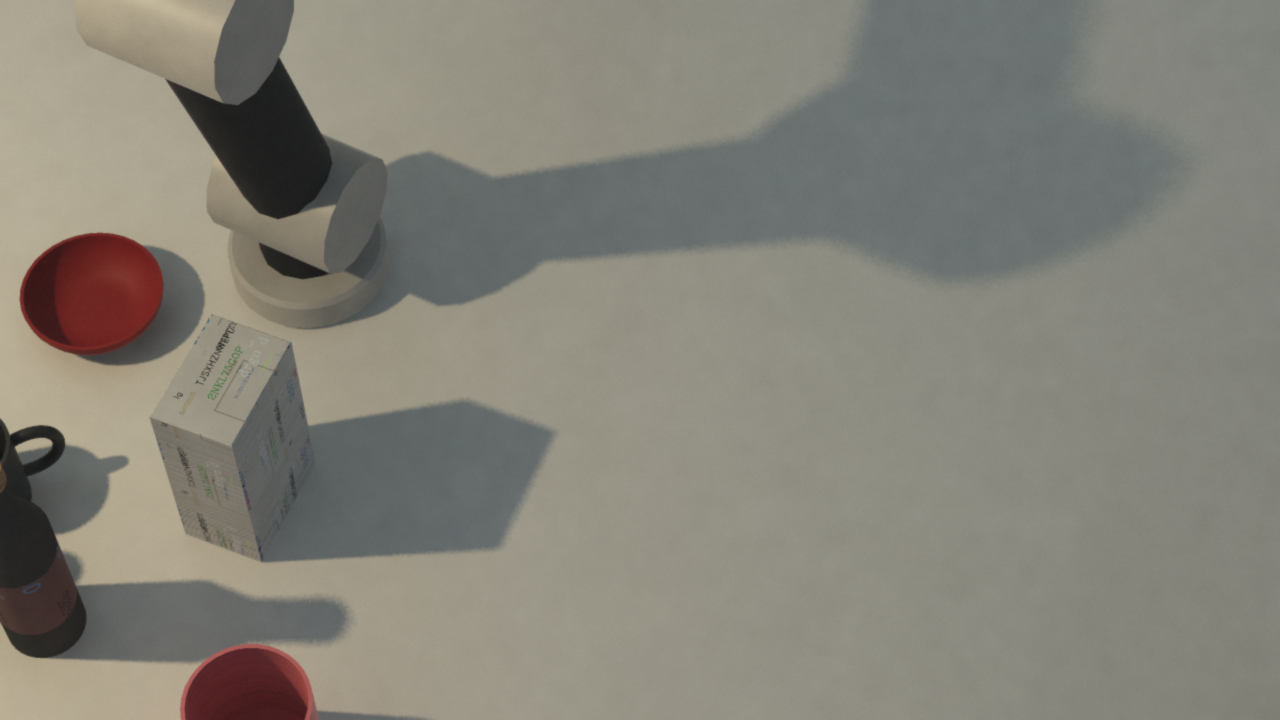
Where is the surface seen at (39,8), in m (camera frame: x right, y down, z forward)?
(-0.540, -0.316, 2.046)

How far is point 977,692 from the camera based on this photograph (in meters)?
1.706

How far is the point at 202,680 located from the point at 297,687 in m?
0.069

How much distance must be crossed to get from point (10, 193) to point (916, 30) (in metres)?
0.809

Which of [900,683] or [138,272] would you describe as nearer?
[900,683]

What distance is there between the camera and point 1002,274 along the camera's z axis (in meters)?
1.912

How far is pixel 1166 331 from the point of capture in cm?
188.5

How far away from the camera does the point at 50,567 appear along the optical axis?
161.7 centimetres

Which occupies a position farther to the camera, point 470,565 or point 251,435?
point 470,565

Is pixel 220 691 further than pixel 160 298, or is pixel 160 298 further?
pixel 160 298

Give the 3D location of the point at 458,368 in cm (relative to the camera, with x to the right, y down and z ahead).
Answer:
(-14.8, 0.7, 185.0)

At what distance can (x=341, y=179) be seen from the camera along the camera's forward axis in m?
1.761

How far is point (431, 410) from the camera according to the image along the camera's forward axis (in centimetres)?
182.8

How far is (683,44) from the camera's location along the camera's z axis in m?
2.040

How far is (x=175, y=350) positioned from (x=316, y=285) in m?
0.127

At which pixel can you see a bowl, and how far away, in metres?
(92,293), 1.877 metres

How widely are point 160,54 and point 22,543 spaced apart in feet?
1.178

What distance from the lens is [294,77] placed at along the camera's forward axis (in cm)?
201.0
